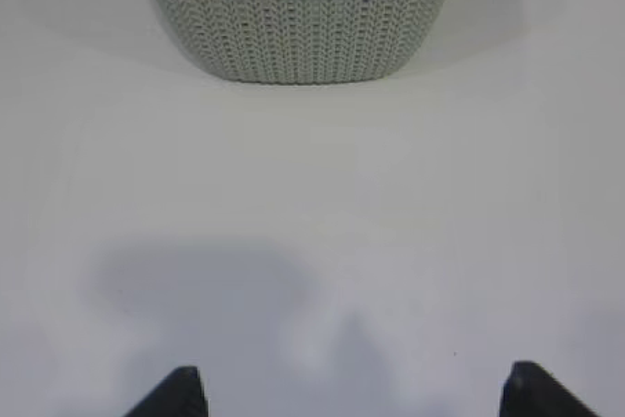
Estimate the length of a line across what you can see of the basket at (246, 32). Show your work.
Physical span ≈ 12.9 cm
Opposite edges: (162, 10), (439, 10)
Span in the image = 439 - 162 = 277 px
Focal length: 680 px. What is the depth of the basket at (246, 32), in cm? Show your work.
Depth = focal length · physical span / span in the image = 680 · 12.9 / 277 = 31.7 cm
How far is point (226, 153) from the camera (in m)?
0.339
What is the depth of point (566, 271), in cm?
31.8
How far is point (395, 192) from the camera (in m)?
0.333
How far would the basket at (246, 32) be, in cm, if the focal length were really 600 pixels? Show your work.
Depth = focal length · physical span / span in the image = 600 · 12.9 / 277 = 27.9 cm
